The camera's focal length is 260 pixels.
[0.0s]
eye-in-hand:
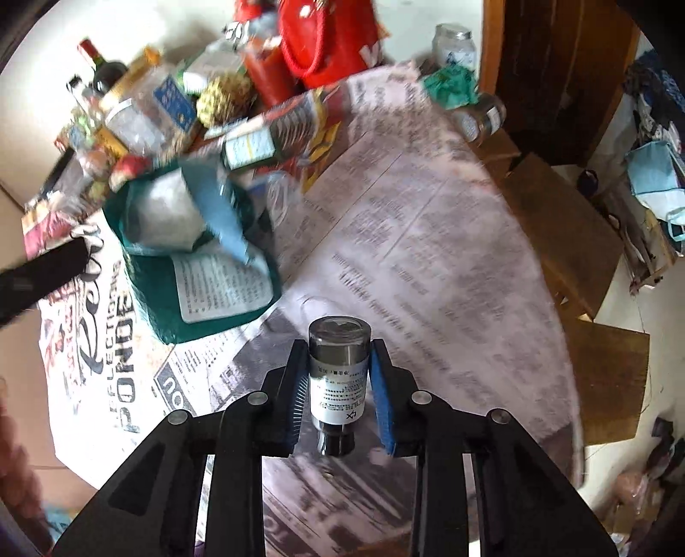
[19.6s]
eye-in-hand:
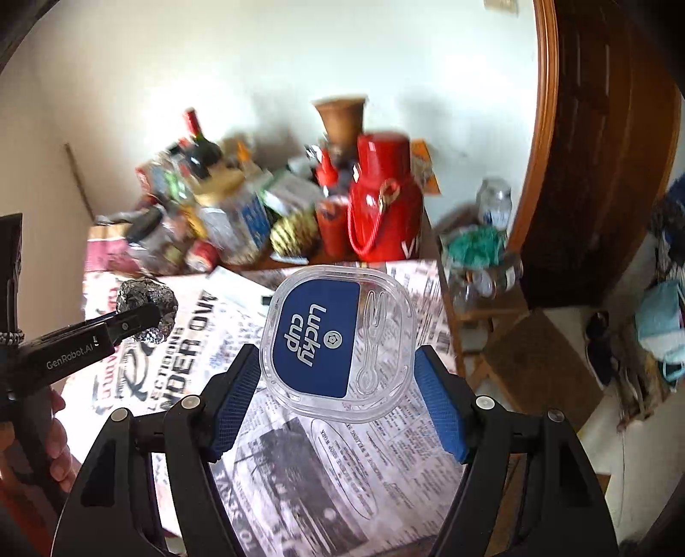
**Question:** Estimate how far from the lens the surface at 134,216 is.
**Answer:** 20 in

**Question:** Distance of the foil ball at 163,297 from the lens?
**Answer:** 7 in

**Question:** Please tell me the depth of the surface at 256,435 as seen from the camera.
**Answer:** 10 in

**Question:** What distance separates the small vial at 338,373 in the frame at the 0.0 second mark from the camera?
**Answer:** 4 in

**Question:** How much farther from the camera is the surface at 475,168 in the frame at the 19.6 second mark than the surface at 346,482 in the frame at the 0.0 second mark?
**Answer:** 18 in

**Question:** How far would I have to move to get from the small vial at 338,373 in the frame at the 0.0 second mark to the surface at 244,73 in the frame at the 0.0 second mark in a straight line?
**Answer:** 15 in

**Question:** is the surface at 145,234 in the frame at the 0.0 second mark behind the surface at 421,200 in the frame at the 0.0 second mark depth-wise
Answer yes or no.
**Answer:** no

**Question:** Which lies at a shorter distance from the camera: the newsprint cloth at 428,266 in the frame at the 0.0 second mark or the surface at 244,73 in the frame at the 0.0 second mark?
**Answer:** the newsprint cloth at 428,266 in the frame at the 0.0 second mark

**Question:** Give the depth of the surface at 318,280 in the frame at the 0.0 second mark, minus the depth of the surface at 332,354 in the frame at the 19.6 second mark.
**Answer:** 3 in

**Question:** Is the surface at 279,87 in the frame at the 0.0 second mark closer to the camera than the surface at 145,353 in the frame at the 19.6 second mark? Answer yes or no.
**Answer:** yes

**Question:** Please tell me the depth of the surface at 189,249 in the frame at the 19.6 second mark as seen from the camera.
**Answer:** 19 in

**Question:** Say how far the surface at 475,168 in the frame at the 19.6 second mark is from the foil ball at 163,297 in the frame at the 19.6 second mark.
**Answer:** 28 in

